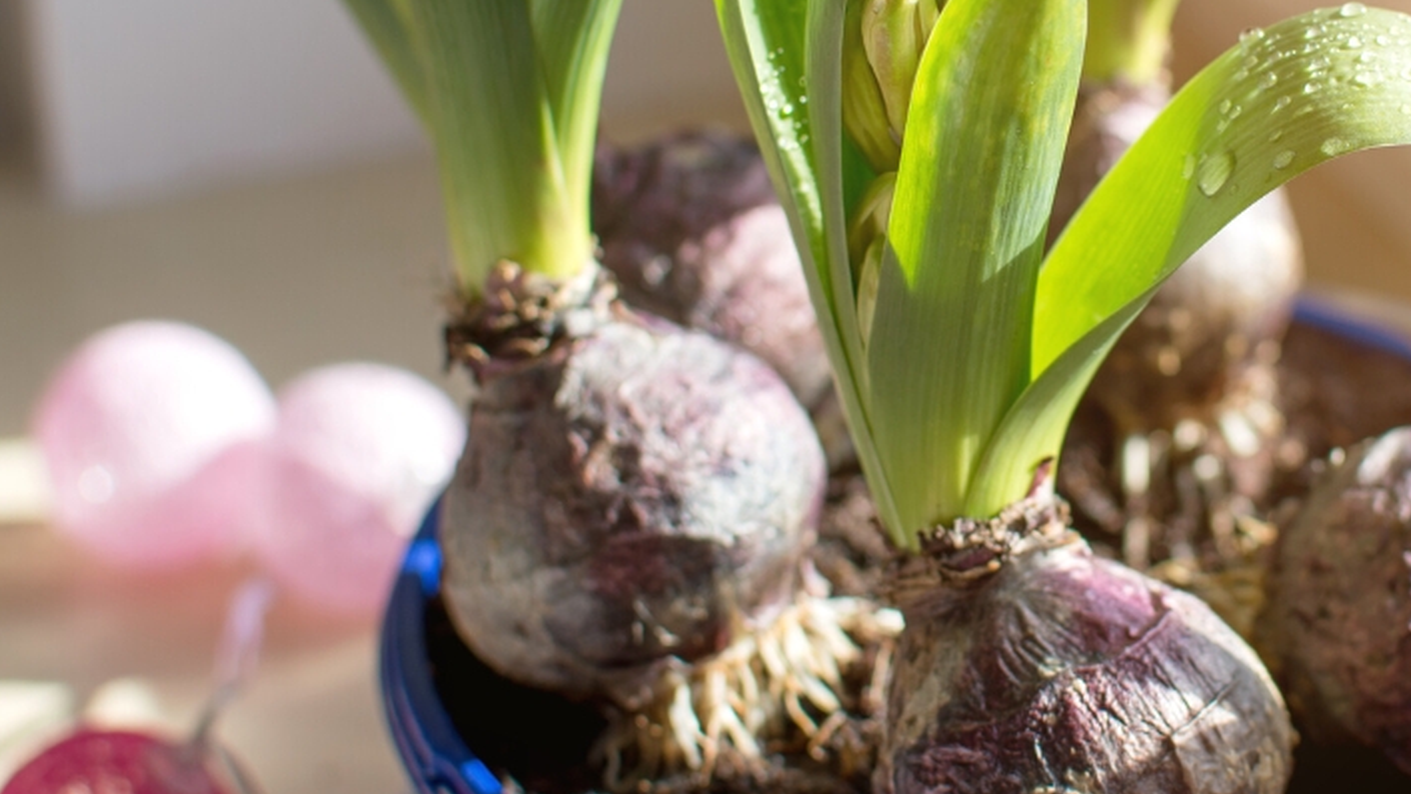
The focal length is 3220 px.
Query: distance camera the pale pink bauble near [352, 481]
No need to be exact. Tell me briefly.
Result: The range from the camera to the pale pink bauble near [352, 481] is 581mm.
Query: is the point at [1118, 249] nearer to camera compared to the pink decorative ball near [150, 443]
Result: yes
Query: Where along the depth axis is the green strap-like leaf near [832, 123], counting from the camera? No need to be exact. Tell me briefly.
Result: The green strap-like leaf near [832, 123] appears at a camera distance of 404mm.
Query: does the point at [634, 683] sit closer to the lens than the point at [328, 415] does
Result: yes
